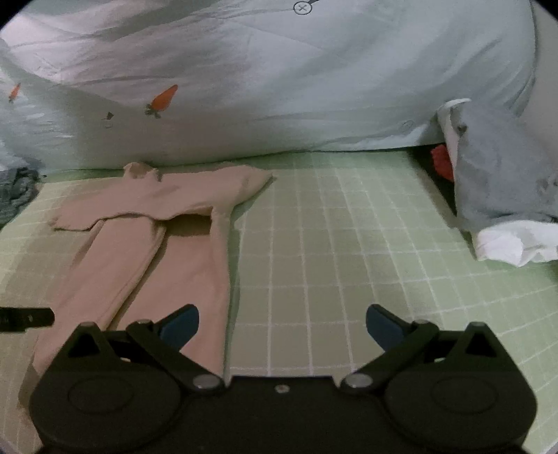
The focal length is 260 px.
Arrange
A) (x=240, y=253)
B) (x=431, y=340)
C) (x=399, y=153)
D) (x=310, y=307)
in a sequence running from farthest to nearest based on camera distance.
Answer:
(x=399, y=153) > (x=240, y=253) > (x=310, y=307) > (x=431, y=340)

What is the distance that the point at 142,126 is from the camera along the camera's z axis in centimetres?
38.8

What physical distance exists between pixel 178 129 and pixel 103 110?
167mm

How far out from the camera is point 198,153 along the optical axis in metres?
0.449

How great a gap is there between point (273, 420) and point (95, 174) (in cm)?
69.6

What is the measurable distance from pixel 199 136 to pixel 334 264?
322mm

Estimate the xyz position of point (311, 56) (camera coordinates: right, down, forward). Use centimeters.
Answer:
(3.9, -28.2, 31.4)

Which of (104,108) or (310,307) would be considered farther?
(104,108)

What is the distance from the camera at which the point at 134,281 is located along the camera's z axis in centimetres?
26.8

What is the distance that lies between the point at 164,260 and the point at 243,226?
11.4 centimetres

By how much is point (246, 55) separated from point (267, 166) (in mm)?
210

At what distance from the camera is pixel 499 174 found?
10.98 inches

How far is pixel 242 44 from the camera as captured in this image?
0.298 metres

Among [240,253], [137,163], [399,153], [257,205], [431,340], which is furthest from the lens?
[399,153]

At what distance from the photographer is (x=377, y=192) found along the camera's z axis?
0.409m

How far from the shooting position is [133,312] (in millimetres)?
245

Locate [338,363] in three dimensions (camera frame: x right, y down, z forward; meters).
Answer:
(0.047, 0.107, 0.213)

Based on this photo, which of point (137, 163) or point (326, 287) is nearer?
point (326, 287)

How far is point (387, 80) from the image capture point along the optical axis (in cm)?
34.8

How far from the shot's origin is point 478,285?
26.5 centimetres

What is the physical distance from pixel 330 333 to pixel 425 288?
0.129 meters

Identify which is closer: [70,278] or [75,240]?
[70,278]

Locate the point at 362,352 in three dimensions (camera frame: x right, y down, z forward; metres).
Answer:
(0.071, 0.100, 0.219)
